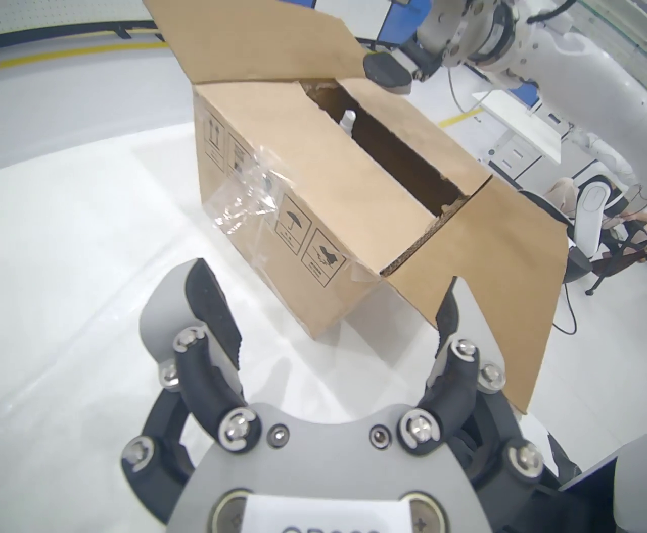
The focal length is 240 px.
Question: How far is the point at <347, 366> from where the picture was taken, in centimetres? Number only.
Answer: 29.0

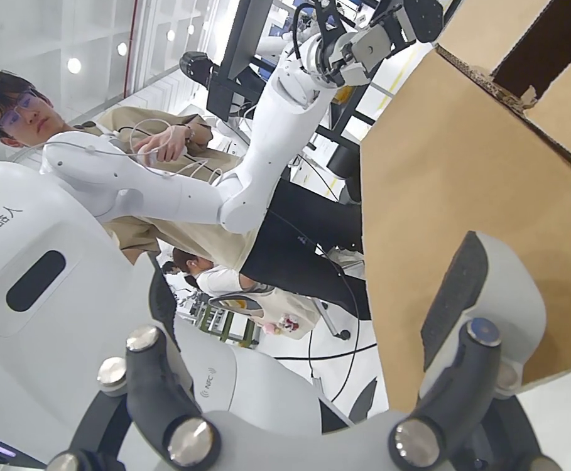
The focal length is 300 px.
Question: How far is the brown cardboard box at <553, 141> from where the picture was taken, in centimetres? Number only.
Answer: 11.3

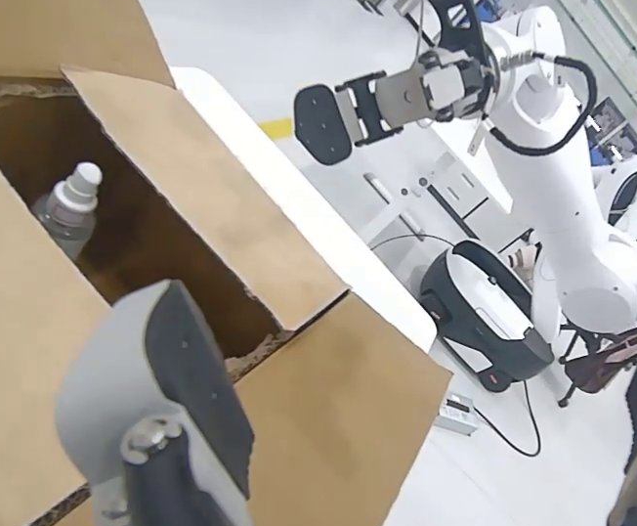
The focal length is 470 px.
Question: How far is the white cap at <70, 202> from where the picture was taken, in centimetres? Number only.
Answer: 35.4

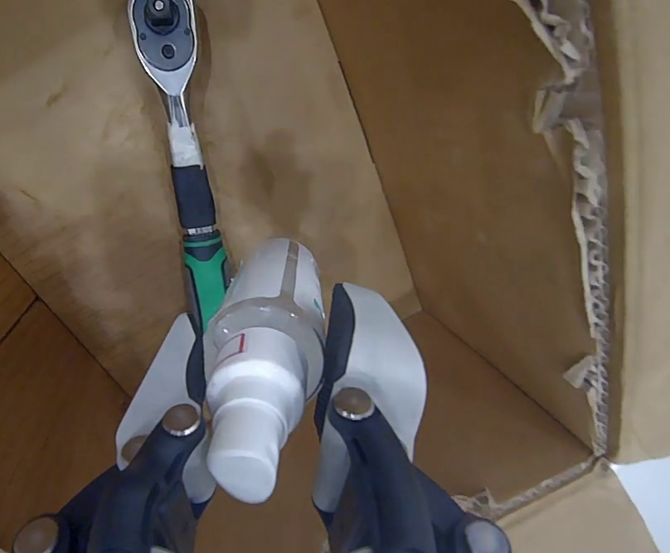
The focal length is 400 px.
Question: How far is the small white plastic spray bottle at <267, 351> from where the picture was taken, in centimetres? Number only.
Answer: 9.5

